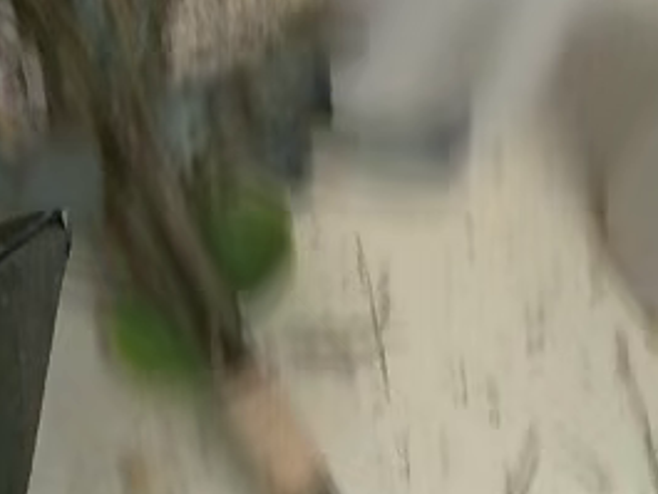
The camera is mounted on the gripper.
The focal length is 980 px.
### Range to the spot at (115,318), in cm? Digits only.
20.6

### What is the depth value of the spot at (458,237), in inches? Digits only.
10.4

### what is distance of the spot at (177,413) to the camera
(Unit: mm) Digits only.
218

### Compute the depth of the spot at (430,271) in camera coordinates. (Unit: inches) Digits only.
10.1

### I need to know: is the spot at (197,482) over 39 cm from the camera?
no

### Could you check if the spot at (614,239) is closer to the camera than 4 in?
no

